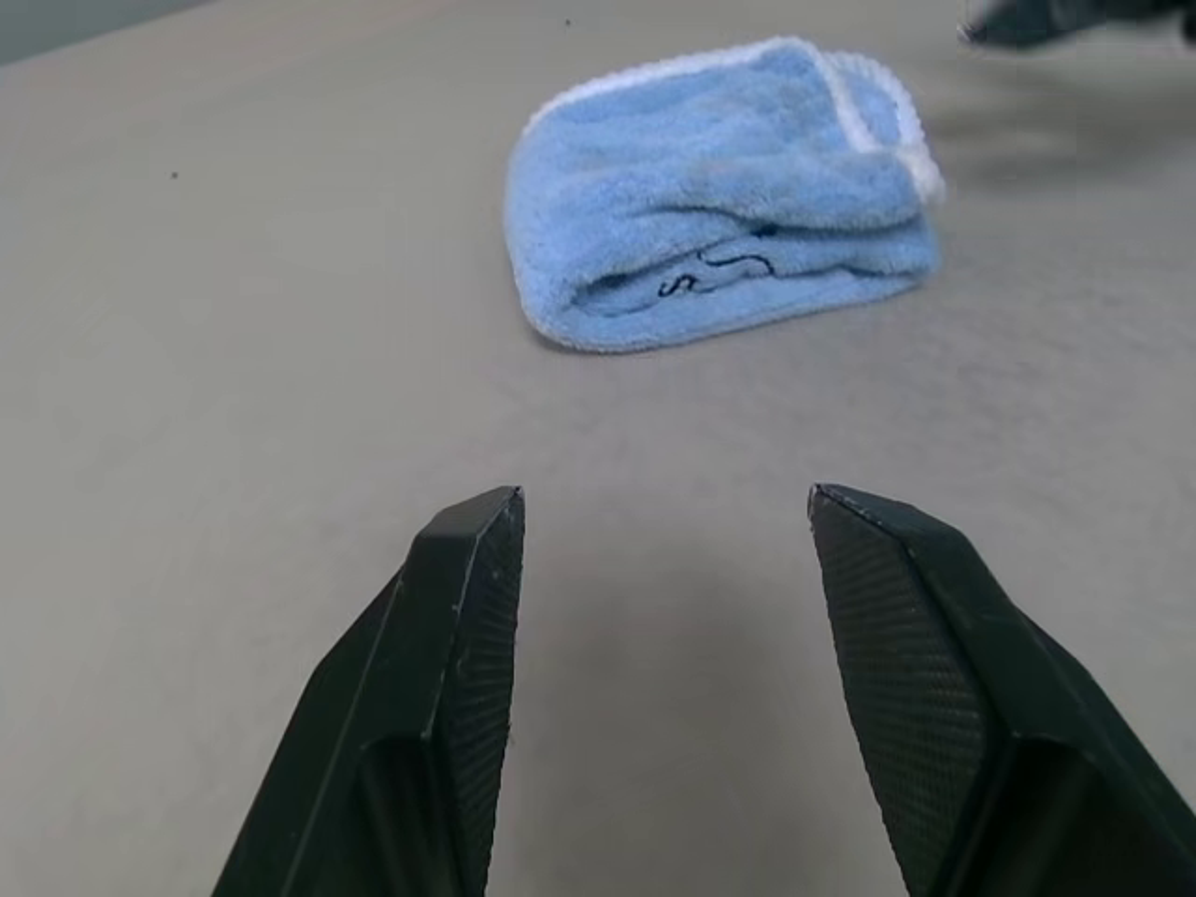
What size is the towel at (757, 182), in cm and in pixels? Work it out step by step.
Actual span ≈ 13.3 cm
Opposite edges: (507, 239), (926, 145)
Span in the image = √((926 − 507)² + (239 − 145)²) = 429 px
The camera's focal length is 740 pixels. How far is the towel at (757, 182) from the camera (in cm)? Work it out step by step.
Distance from the camera = focal length × actual span ÷ span in the image = 740 × 13.3 ÷ 429 = 22.9 cm
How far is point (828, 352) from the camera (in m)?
0.226
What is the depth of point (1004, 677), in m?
0.062
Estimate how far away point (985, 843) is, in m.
0.062
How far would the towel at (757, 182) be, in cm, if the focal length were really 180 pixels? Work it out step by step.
Distance from the camera = focal length × actual span ÷ span in the image = 180 × 13.3 ÷ 429 = 5.6 cm
